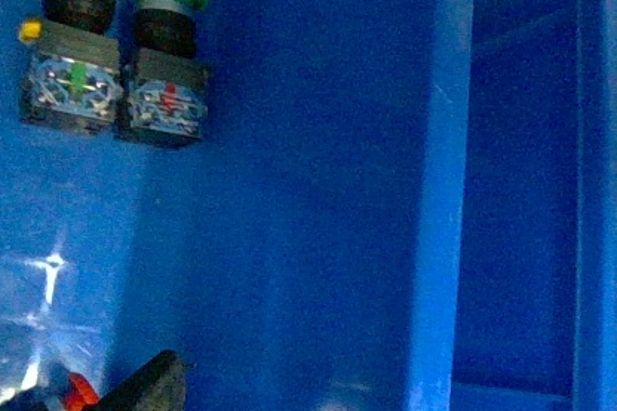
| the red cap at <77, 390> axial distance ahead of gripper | 10.4 centimetres |
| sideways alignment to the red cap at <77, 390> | Left by 12.8 centimetres |
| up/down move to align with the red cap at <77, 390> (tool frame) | Down by 11.1 centimetres |
